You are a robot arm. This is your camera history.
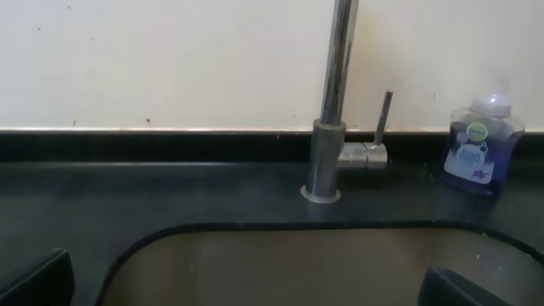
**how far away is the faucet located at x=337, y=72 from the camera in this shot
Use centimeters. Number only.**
37.8

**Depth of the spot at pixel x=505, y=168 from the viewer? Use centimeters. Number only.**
46.7

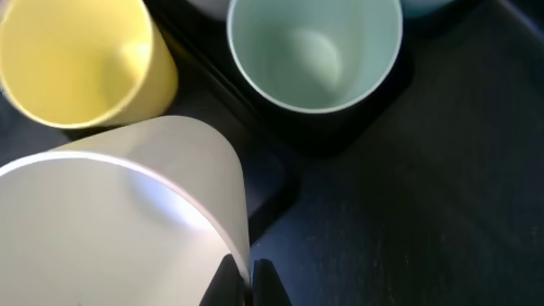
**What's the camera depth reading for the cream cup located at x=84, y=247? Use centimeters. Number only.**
11.3

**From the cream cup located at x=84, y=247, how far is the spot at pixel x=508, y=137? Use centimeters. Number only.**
24.1

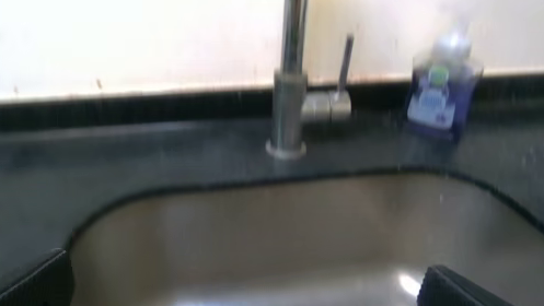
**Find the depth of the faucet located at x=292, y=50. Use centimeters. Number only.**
37.1

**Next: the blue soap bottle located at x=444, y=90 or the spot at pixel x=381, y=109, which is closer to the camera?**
blue soap bottle located at x=444, y=90

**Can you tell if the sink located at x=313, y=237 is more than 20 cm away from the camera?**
Yes.

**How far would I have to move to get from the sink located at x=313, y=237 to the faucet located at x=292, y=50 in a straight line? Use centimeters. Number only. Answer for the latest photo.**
20.6

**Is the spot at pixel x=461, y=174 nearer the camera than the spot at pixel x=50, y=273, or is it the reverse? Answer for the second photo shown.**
spot at pixel x=50, y=273

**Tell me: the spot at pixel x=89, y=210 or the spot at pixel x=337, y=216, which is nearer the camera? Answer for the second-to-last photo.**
spot at pixel x=89, y=210

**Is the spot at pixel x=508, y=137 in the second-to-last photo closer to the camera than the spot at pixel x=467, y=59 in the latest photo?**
Yes.

